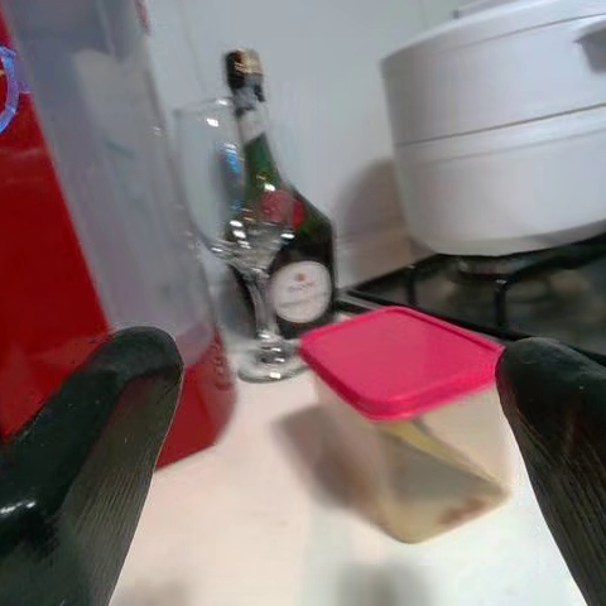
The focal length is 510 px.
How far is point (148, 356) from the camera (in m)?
0.086
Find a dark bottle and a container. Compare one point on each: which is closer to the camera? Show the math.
Dark bottle: at (303, 265), depth ≈ 42.4 cm
Container: at (404, 378), depth ≈ 19.2 cm
Depths: 19.2 < 42.4
Answer: container
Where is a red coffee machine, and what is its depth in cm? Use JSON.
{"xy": [42, 236], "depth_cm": 24.3}
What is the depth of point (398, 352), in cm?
21.5
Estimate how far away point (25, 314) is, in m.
0.248
